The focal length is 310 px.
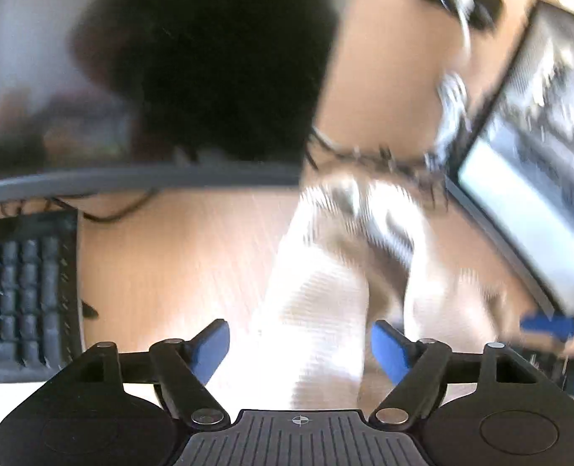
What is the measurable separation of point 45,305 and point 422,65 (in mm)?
528

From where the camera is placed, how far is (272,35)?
15.0cm

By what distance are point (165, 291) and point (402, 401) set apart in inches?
8.33

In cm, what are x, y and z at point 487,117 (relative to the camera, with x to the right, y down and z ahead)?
(32.5, -19.6, 40.8)

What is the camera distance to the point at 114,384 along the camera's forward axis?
6.4 cm

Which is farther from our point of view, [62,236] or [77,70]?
[62,236]

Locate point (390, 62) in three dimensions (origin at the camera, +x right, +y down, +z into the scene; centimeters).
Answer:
(14.4, -24.6, 38.0)

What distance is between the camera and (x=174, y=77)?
0.149 metres

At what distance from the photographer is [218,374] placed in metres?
0.196

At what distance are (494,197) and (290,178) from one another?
0.393 meters

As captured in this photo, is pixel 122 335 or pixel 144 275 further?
pixel 144 275

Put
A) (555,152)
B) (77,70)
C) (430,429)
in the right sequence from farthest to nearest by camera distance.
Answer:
(555,152)
(77,70)
(430,429)

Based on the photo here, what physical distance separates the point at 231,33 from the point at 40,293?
7.75 inches

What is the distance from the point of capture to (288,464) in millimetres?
44

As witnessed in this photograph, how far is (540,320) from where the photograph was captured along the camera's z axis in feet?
0.633

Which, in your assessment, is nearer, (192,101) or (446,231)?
(192,101)

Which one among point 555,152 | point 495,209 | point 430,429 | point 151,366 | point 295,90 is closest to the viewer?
point 430,429

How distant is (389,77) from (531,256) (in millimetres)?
341

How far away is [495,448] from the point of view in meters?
0.039

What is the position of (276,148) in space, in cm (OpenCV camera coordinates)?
(-0.7, -5.5, 19.8)

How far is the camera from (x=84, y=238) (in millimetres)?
243

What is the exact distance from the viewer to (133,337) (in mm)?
197

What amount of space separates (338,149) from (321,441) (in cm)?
43.1
